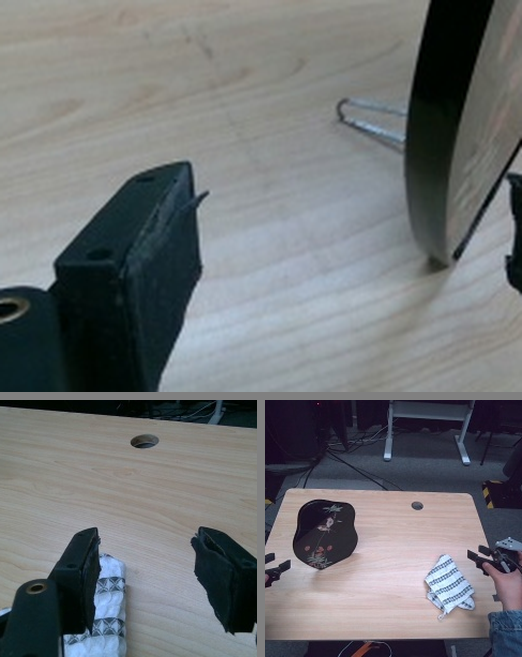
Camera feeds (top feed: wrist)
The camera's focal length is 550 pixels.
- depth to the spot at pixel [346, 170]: 25 centimeters
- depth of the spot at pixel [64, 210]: 22 centimeters
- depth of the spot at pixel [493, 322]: 21 centimeters
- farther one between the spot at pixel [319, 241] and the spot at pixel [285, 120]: The spot at pixel [285, 120]
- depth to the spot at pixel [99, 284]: 8 centimeters
